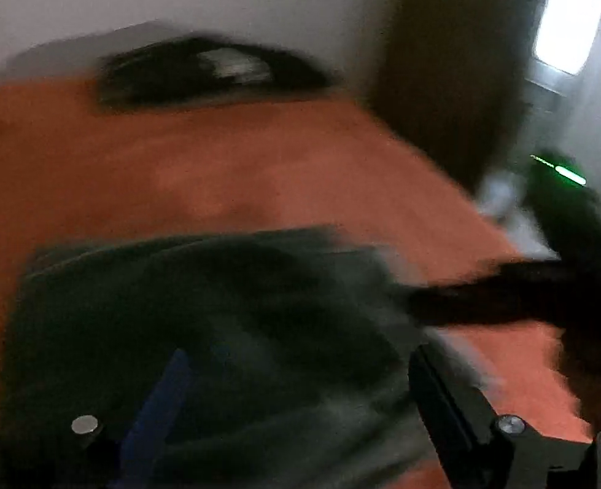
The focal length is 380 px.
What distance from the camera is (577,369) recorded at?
156 mm

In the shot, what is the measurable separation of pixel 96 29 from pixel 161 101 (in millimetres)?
448

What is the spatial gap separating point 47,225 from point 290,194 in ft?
1.08

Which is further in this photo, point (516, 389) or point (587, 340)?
point (516, 389)

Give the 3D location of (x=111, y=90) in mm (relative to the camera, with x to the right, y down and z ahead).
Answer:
(-358, -294, 614)

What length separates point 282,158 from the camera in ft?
2.00

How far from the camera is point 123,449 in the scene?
0.07 metres

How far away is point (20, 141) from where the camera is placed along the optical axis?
1.574ft

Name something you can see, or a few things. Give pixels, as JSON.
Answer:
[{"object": "dark wardrobe", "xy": [461, 15]}, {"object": "grey garment", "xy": [203, 359]}]

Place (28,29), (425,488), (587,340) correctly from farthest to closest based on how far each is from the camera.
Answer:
1. (28,29)
2. (425,488)
3. (587,340)

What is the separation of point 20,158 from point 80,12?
1.892ft

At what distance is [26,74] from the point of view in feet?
2.43

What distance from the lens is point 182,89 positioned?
0.65m

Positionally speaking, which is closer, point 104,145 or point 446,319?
point 446,319

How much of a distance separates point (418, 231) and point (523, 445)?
0.48 meters

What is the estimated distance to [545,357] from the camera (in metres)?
0.36

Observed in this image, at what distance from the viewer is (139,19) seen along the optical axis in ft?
2.74

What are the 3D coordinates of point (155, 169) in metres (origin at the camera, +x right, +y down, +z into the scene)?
(-0.209, -0.109, 0.512)
